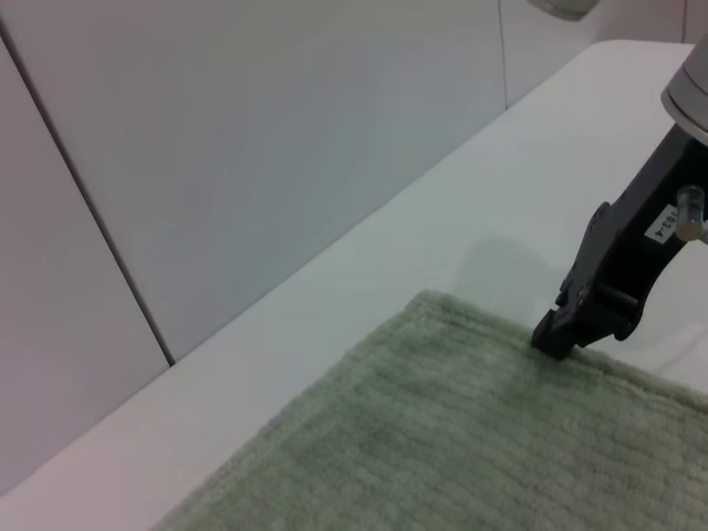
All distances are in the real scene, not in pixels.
Please give distance of the spot at pixel (x=212, y=153) from the spot at pixel (x=90, y=30). Roughly is fine.
Best guess: 10 centimeters.
Is the spot at pixel (x=285, y=169) further away from the camera than the spot at pixel (x=507, y=111)? Yes or no?
no
Need depth of the spot at pixel (x=34, y=63) from the camera. Roughly is fine.
Its depth is about 33 centimeters.
Quick one: depth of the spot at pixel (x=90, y=30)? Roughly is fine.
Around 35 centimeters.
How far is the spot at pixel (x=34, y=63) from the spot at pixel (x=652, y=52)? Roughly is fine.
It comes to 57 centimeters.
Depth to the spot at pixel (x=652, y=52), please. Roughly is fine.
67 centimeters or so.
What is the distance between the spot at pixel (x=285, y=169) and the spot at pixel (x=220, y=272), measured point to point? Roughly is fine.
Roughly 8 centimeters in a straight line.
Judge whether the spot at pixel (x=212, y=153) lies more than 20 centimeters away from the camera. Yes or no?
yes
